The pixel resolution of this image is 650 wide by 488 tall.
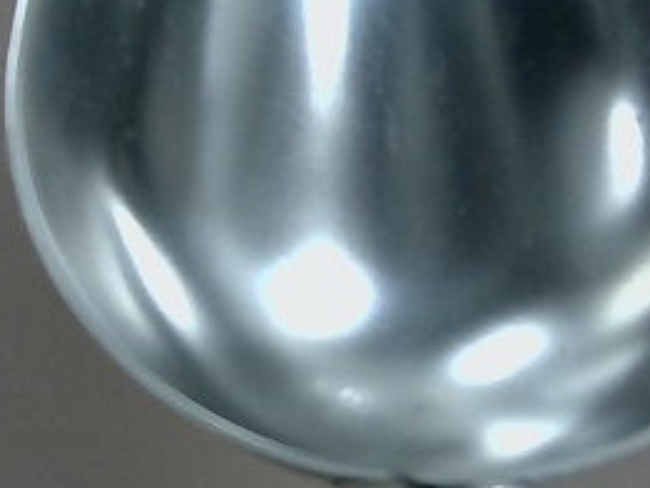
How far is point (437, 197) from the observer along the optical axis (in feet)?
0.48

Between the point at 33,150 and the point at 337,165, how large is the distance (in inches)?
1.47

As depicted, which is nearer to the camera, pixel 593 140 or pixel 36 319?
pixel 593 140

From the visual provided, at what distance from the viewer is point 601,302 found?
14.3cm

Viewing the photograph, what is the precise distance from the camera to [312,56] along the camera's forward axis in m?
0.15

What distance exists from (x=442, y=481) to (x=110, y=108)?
0.211 feet

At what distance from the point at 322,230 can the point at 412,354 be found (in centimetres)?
1.9

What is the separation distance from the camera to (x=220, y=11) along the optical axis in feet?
0.49

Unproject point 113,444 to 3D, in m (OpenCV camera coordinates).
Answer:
(-0.048, 0.045, 0.257)

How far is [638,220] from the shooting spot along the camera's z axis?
0.481 feet

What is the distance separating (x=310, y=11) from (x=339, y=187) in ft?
0.08

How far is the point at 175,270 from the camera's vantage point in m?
0.14

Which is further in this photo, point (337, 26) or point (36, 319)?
point (36, 319)

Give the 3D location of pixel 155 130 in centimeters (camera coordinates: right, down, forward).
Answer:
(-2.1, -1.4, 14.6)

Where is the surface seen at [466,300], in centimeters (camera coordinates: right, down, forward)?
(1.8, 0.7, 14.4)

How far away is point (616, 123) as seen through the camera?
0.492ft

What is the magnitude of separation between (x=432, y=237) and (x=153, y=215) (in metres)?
0.04

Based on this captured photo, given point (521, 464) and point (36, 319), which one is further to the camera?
point (36, 319)

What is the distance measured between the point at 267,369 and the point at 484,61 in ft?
0.16

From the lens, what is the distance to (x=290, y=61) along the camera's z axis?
5.92 inches

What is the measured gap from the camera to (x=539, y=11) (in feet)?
0.50
